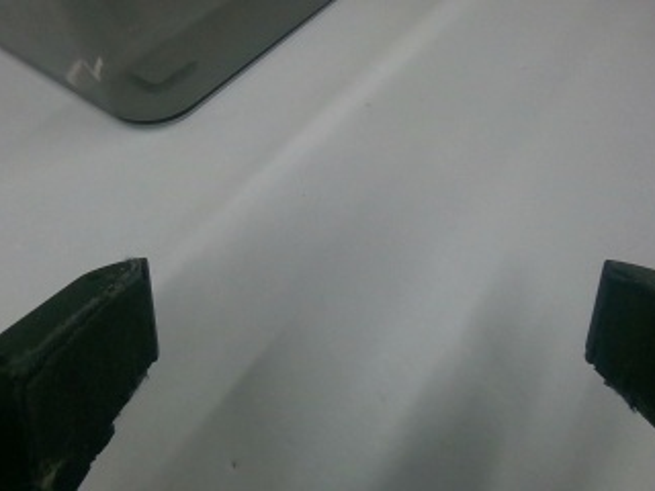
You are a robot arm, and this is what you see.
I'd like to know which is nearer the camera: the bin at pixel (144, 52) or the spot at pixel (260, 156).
The spot at pixel (260, 156).
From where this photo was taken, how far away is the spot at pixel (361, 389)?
120mm.
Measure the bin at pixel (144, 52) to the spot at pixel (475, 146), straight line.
146mm.
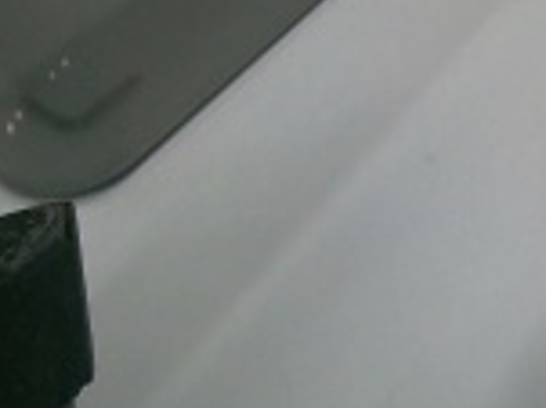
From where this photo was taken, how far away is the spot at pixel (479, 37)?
206mm.
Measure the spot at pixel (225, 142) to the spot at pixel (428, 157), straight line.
49mm.
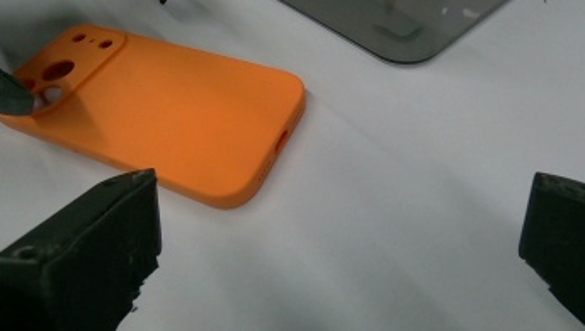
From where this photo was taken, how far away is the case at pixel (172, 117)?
168mm.
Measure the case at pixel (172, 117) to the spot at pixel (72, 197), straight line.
55mm.
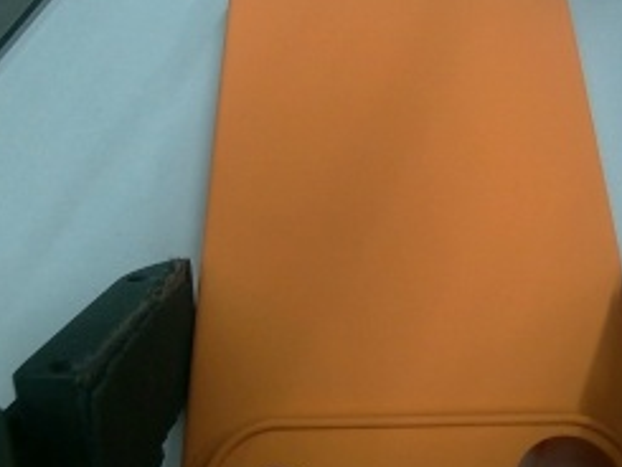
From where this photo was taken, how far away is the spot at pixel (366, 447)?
74mm.
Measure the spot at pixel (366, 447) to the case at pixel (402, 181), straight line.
43mm.
